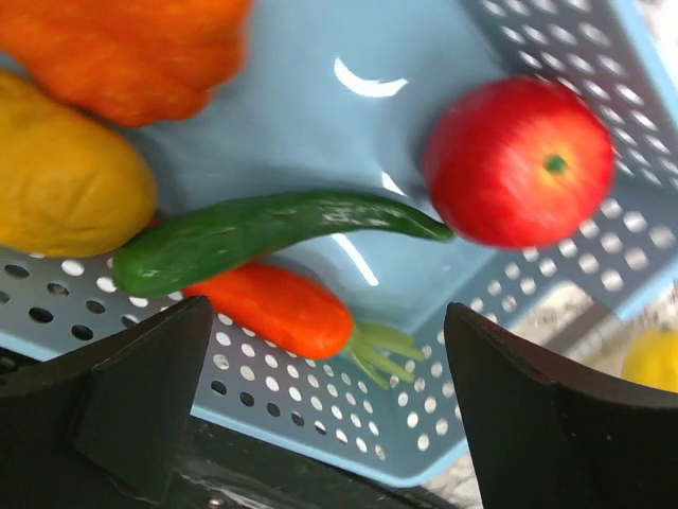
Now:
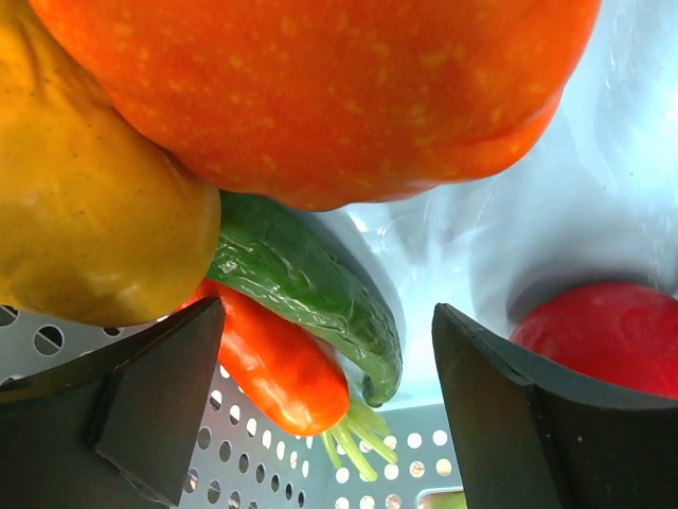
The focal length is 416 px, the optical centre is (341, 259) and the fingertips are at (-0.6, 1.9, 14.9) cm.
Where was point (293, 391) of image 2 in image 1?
[294, 316]
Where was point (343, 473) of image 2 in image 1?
[402, 396]
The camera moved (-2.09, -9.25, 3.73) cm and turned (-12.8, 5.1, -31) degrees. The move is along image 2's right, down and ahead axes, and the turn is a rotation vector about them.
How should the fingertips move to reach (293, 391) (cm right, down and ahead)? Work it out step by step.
Match in image 1: (294, 316)
Lens distortion: small
With the camera's turn undone = (294, 316) rotated by (12.8, -5.1, 31) degrees = (259, 184)
Parallax in y = 184 − 391 = -207 px
Pixels from centre = 184 − 259 = -75 px
Depth = (focal length × move down − pixels from centre × move ahead) ÷ parallax = (416 × (-9.25) − (-75) × 3.73) ÷ (-207) = (-3848 − (-279.75)) ÷ (-207) = -3568.25 ÷ (-207) = 17.2 cm
Right of the camera = (x − centre x) × depth ÷ focal length = (293 − 341) × 17.2 ÷ 416 = -2.0 cm
Down from the camera = (y − centre y) × depth ÷ focal length = (391 − 259) × 17.2 ÷ 416 = 5.5 cm
Offset = (right, down, depth) − fingertips = (-2.0, 5.5, 17.2) − (-0.6, 1.9, 14.9) = (-1.4, 3.6, 2.3) cm
Would closing now pinch that exact spot? no
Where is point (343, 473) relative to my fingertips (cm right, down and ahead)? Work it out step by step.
Match in image 1: (402, 396)
Lens distortion: small
With the camera's turn undone = (402, 396) rotated by (12.8, -5.1, 31) degrees = (313, 304)
Parallax in y = 304 − 473 = -169 px
Pixels from centre = 304 − 259 = 45 px
Depth = (focal length × move down − pixels from centre × move ahead) ÷ parallax = (416 × (-9.25) − 45 × 3.73) ÷ (-169) = (-3848 − 167.85) ÷ (-169) = -4015.85 ÷ (-169) = 23.8 cm
Right of the camera = (x − centre x) × depth ÷ focal length = (343 − 341) × 23.8 ÷ 416 = 0.1 cm
Down from the camera = (y − centre y) × depth ÷ focal length = (473 − 259) × 23.8 ÷ 416 = 12.2 cm
Offset = (right, down, depth) − fingertips = (0.1, 12.2, 23.8) − (-0.6, 1.9, 14.9) = (0.7, 10.3, 8.9) cm
Would closing now pinch that exact spot? no
